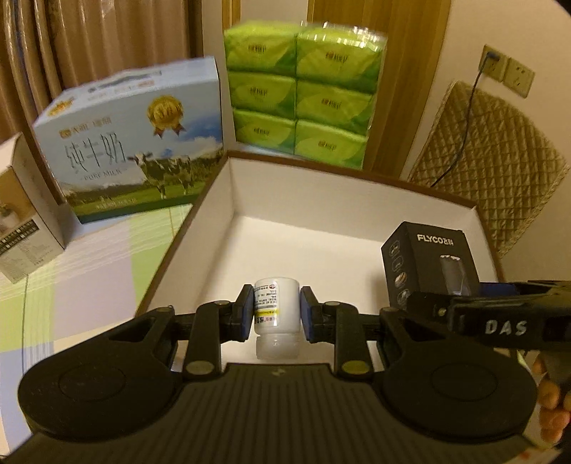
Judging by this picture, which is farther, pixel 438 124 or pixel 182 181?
pixel 438 124

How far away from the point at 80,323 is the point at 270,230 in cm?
31.0

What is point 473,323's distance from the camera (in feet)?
0.342

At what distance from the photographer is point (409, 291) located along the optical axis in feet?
0.588

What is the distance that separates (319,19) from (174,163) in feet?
1.245

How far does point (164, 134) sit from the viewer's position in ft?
1.032

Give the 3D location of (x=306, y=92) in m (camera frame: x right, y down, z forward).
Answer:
(0.044, -0.227, 0.404)

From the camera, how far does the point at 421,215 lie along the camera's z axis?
12.78 inches

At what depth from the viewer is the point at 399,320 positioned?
8.5 cm

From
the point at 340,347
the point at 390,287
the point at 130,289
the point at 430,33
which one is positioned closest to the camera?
the point at 340,347

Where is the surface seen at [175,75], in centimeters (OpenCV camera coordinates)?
(-13.9, -20.3, 29.2)

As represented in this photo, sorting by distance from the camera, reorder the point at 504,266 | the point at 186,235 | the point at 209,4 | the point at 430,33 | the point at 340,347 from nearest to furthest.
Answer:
the point at 340,347
the point at 186,235
the point at 430,33
the point at 504,266
the point at 209,4

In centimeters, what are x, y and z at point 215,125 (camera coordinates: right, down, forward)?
(-8.6, -13.6, 32.7)

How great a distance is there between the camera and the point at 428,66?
0.610 metres

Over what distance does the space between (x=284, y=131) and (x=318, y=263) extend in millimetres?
263

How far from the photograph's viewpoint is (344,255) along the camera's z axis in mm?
369

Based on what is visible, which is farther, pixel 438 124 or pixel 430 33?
pixel 438 124

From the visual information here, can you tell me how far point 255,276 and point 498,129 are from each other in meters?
0.720

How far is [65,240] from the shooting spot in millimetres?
348

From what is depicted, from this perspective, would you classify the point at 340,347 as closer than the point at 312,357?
Yes

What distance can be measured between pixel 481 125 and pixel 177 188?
76.6 cm

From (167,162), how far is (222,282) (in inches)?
7.30

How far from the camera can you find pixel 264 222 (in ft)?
1.306
